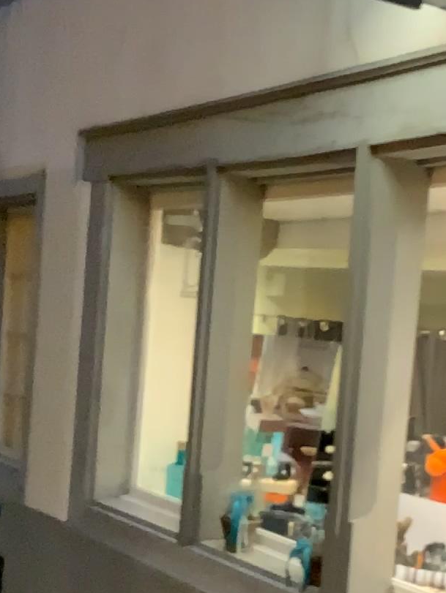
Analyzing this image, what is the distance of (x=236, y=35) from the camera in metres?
4.93

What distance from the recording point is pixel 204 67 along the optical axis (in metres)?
5.05

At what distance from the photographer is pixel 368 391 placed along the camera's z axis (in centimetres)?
421

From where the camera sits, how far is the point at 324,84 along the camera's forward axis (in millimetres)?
4432

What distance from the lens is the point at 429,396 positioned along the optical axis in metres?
4.30

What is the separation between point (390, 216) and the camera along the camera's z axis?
422 centimetres

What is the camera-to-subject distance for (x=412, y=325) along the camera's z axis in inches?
169

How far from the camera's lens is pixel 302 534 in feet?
14.6
